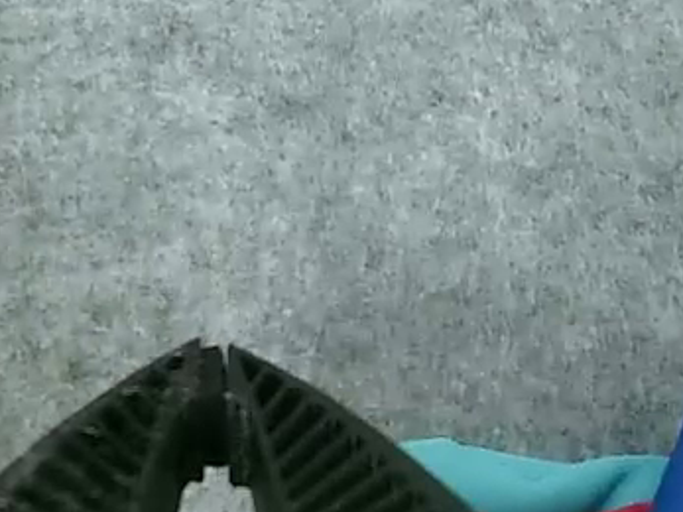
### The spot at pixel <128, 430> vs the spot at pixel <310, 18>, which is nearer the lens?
The spot at pixel <128, 430>

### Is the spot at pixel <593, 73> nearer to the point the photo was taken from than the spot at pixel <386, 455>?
No

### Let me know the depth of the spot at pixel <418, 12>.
Roughly 8.2 inches

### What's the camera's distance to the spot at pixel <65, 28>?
Roughly 7.6 inches

